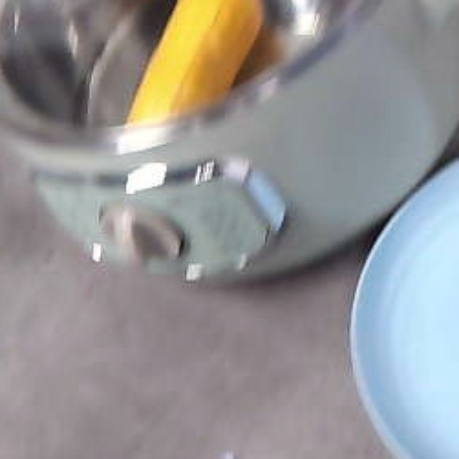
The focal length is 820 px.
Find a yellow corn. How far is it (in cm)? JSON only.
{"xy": [216, 19], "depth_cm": 41.9}
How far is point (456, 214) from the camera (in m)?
0.405
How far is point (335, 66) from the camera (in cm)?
32.4
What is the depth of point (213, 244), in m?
0.375
